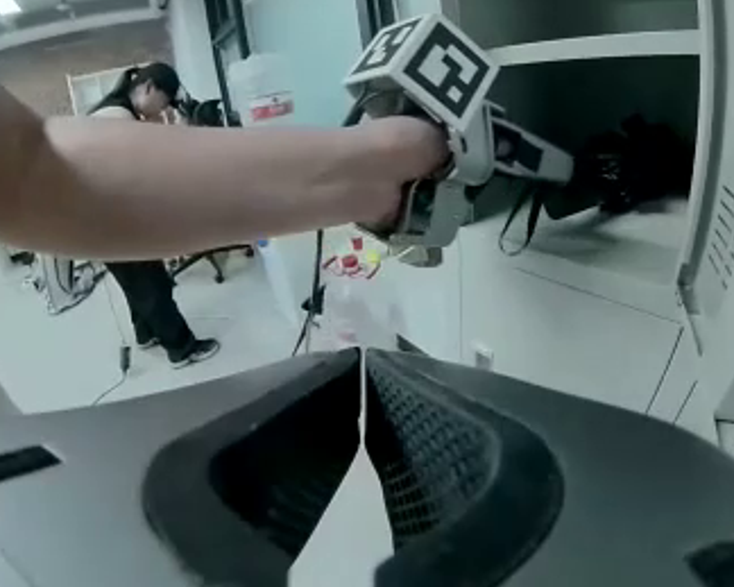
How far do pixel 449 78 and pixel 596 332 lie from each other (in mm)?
297

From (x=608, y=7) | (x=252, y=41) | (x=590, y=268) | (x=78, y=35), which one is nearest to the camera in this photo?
(x=590, y=268)

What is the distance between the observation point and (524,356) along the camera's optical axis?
43.2 cm

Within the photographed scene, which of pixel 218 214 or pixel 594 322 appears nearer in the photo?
pixel 218 214

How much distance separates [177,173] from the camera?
183 mm

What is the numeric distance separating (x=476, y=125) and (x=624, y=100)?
52.2 centimetres

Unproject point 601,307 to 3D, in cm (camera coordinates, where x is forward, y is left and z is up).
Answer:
(31.0, -23.1, -2.5)

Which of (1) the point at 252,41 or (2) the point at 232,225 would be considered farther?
(1) the point at 252,41

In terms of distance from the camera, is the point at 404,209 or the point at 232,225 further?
the point at 404,209

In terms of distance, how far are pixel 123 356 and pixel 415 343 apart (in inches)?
63.54

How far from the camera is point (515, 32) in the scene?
339mm

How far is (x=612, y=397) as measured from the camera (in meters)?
0.346

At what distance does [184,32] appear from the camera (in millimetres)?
2674

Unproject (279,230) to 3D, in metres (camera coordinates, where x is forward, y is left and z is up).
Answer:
(0.225, 0.059, 0.041)

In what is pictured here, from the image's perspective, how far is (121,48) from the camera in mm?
2851

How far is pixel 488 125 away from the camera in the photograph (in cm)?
20.2

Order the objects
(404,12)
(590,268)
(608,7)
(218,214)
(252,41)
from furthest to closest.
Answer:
(252,41) > (404,12) > (608,7) > (590,268) > (218,214)

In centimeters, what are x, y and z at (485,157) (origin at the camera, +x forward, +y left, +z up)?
(20.9, -8.1, 8.8)

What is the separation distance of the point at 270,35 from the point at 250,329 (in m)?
2.041

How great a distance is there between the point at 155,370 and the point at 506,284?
6.217ft

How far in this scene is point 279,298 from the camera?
1884mm

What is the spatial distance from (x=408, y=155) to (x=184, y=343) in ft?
6.052

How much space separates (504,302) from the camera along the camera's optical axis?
1.364 ft
